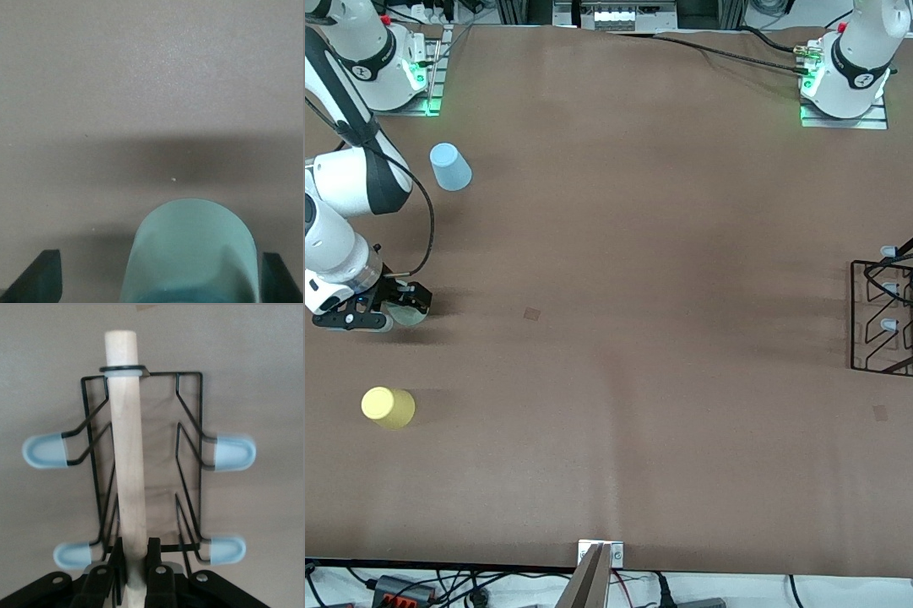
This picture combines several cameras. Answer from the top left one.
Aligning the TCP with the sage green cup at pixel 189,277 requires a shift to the right.
